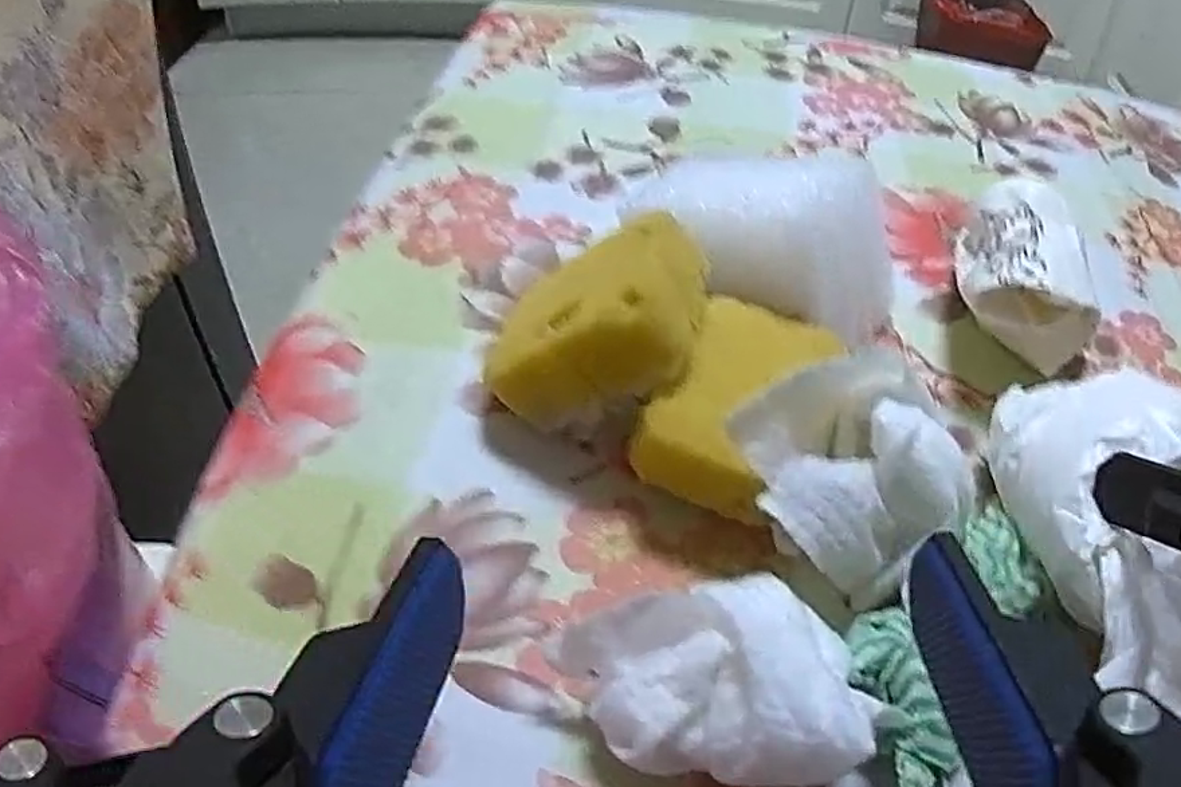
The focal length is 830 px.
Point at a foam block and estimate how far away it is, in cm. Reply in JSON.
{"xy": [773, 228], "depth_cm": 25.5}
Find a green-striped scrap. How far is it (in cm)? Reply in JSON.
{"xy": [905, 712], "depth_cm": 16.7}
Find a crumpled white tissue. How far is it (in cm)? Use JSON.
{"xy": [732, 669], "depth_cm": 16.1}
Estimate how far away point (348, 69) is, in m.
1.587
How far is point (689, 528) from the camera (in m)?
0.233
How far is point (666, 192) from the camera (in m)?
0.284
